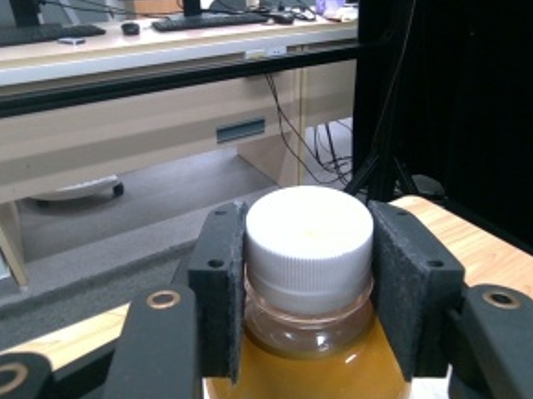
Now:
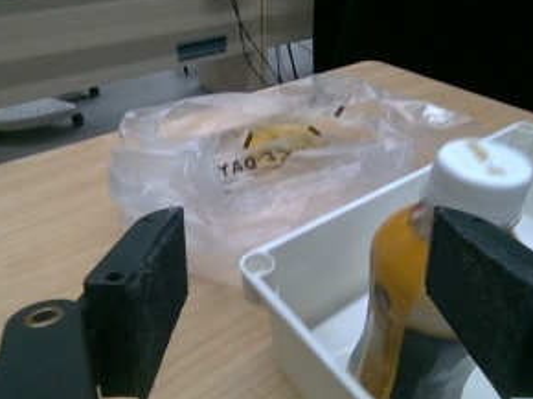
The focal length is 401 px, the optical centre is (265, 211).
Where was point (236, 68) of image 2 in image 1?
[273, 144]
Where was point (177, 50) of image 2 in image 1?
[216, 133]
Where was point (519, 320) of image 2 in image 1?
on the gripper
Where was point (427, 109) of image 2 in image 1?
hidden
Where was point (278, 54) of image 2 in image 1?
[316, 132]
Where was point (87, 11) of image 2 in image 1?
[133, 103]
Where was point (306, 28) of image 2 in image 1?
[345, 108]
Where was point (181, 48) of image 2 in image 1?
[220, 131]
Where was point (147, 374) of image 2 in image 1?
on the gripper
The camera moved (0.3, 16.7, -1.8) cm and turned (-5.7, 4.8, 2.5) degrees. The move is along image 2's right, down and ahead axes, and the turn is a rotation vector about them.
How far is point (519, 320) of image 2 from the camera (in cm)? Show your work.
Match in image 1: it moves with the camera, so can't triangulate
Estimated depth: about 6.8 cm
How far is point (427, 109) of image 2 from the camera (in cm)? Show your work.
Match in image 1: hidden, so can't triangulate
Estimated depth: about 38.1 cm
